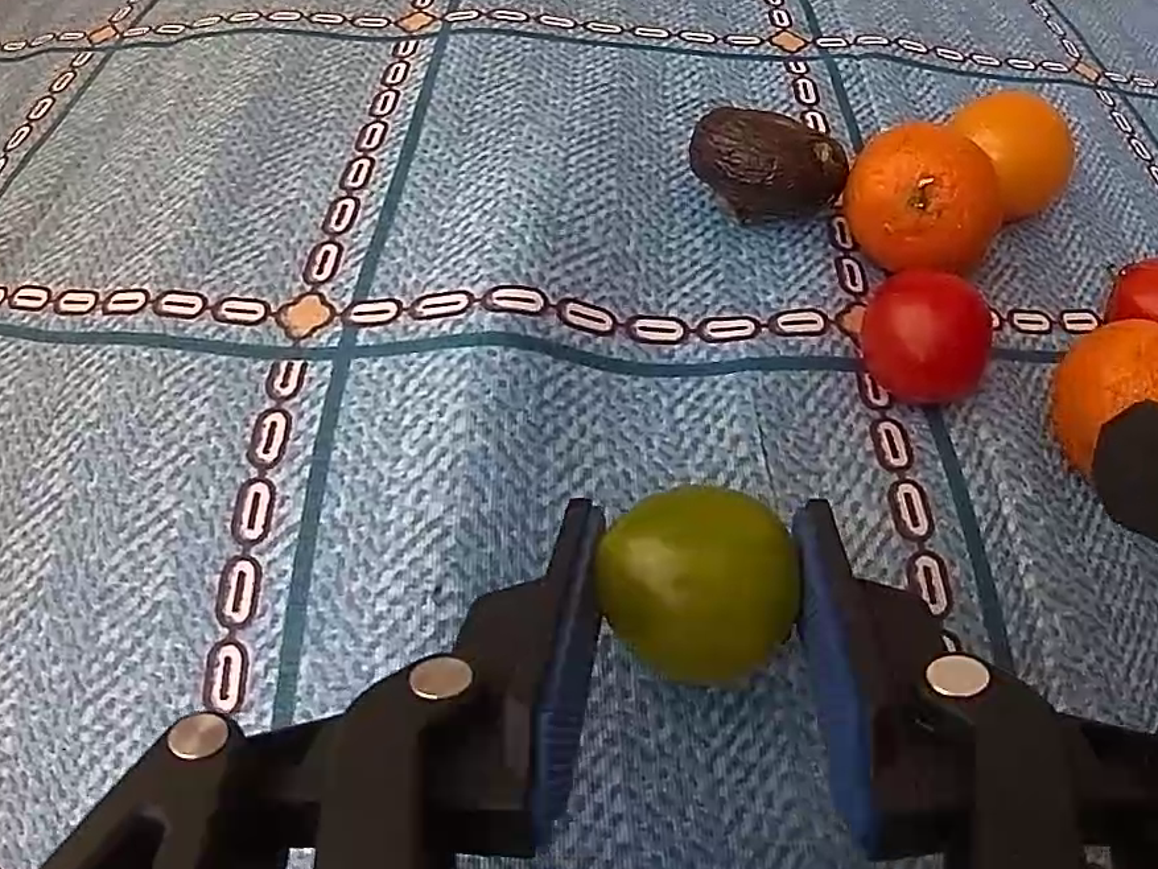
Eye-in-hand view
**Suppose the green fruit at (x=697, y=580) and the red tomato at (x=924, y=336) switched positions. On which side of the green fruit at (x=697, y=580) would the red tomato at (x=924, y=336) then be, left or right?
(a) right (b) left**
b

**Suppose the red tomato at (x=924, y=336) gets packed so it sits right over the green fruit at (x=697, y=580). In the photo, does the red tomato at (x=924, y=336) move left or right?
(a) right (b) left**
b

